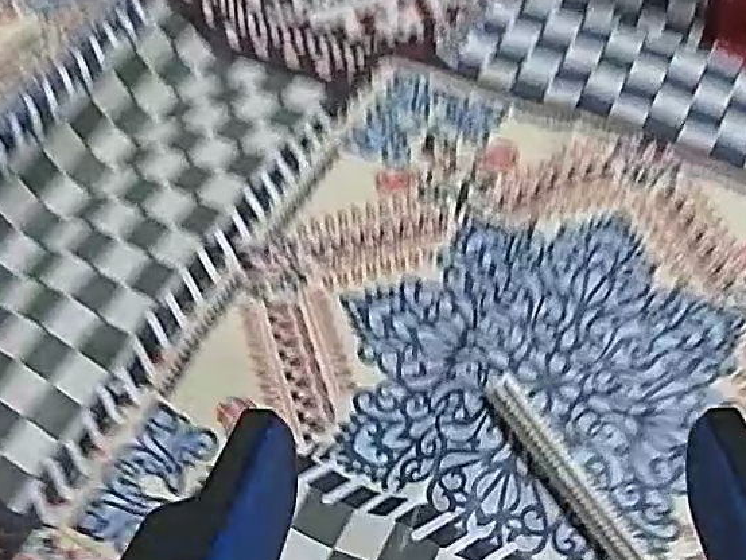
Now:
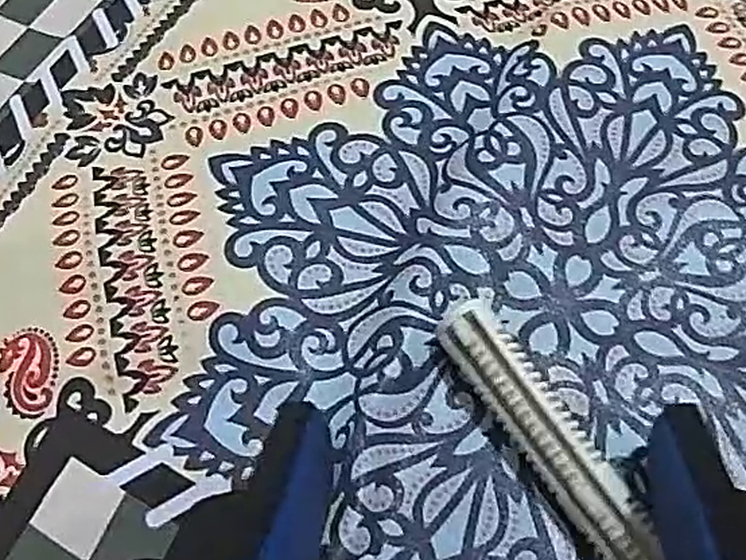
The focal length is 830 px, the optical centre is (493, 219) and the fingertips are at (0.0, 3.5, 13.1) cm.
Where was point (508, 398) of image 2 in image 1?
[525, 429]
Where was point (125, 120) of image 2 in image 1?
[281, 270]
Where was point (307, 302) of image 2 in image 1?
[407, 382]
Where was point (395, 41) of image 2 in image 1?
[446, 222]
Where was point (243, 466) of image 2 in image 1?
[376, 469]
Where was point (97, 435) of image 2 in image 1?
[290, 456]
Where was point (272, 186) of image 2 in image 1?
[381, 316]
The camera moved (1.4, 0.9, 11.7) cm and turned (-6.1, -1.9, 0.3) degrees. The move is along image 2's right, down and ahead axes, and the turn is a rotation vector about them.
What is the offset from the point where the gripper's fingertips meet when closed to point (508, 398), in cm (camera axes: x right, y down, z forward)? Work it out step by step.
Same point in image 1: (525, 429)
Lens distortion: too large to triangulate
Estimated depth ≈ 12.7 cm
Right of the camera = (x - centre x) * depth / focal length = (508 - 493) * 12.7 / 830 = 0.2 cm
Down from the camera = (y - centre y) * depth / focal length = (398 - 219) * 12.7 / 830 = 2.7 cm
From the fingertips = (right, down, depth) - fingertips = (0.2, 2.7, 12.7) - (0.0, 3.5, 13.1) = (0.2, -0.8, -0.4) cm
If I closed now, would that point be between the fingertips? yes
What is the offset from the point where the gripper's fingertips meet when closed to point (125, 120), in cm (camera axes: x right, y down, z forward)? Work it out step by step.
Same point in image 1: (281, 270)
Lens distortion: too large to triangulate
Estimated depth ≈ 16.1 cm
Right of the camera ≈ -7.7 cm
Down from the camera ≈ -2.1 cm
From the fingertips = (right, down, depth) - fingertips = (-7.7, -2.1, 16.1) - (0.0, 3.5, 13.1) = (-7.7, -5.6, 3.0) cm
If I closed now, would that point be between the fingertips? no
